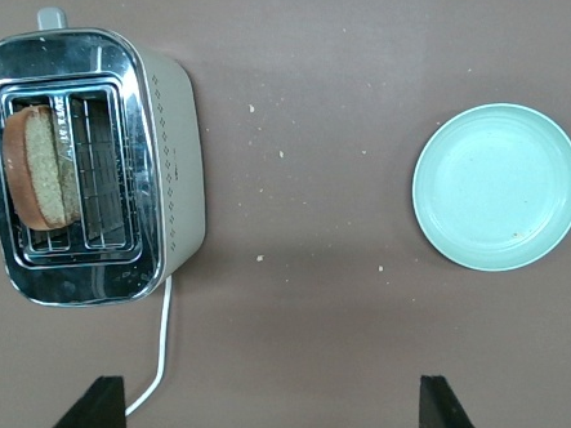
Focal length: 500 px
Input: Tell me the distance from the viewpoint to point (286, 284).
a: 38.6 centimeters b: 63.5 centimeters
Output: b
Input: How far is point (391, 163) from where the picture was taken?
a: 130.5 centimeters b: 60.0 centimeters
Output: b
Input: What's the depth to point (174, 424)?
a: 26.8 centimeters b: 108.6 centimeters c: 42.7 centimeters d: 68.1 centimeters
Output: d
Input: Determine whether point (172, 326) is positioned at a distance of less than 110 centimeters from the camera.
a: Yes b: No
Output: a
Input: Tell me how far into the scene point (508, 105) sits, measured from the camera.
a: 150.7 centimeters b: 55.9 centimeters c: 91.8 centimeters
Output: b
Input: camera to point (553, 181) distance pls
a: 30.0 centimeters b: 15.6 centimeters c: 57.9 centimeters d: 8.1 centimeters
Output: c
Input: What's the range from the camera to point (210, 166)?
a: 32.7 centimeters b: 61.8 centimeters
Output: b
